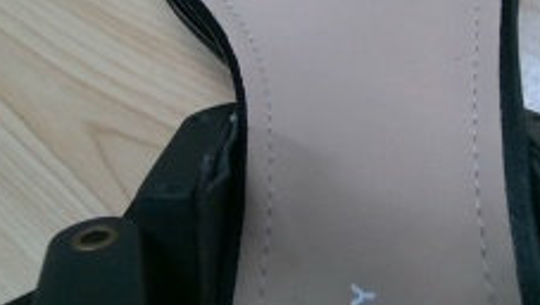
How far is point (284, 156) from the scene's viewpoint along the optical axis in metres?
0.089

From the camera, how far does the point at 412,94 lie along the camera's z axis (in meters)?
0.086

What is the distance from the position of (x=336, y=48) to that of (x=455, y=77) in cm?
2.1

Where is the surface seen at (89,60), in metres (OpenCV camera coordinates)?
(-0.054, -0.028, 0.159)

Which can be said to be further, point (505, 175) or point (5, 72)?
point (5, 72)

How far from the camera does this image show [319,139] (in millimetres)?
88

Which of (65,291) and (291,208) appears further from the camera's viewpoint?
(291,208)

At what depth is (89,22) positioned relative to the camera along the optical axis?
16.1cm

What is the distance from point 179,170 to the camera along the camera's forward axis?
7.9 centimetres

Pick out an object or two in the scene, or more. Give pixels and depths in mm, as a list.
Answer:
- sole [374, 122]: 86 mm

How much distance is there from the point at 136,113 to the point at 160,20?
0.093 ft

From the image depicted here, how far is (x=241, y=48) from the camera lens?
0.096 metres

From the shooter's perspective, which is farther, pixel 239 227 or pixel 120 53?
pixel 120 53

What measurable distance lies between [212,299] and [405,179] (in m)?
0.035

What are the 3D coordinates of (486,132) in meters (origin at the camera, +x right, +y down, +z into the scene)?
(0.035, -0.003, 0.081)

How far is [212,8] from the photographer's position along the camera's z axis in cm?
9.9

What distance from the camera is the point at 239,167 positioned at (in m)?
0.090

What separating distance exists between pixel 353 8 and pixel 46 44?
0.370ft
